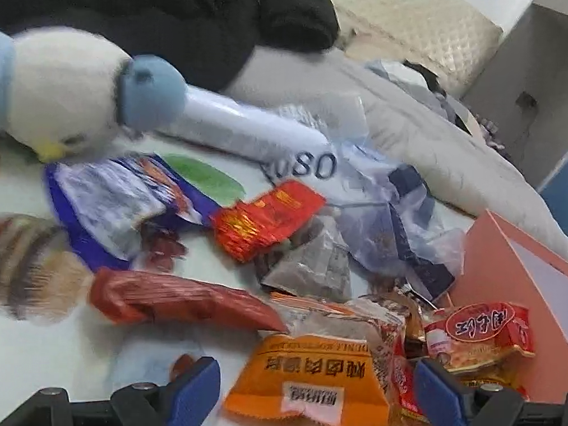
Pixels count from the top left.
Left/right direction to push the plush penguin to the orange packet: right.
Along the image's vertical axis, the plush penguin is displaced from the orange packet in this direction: up.
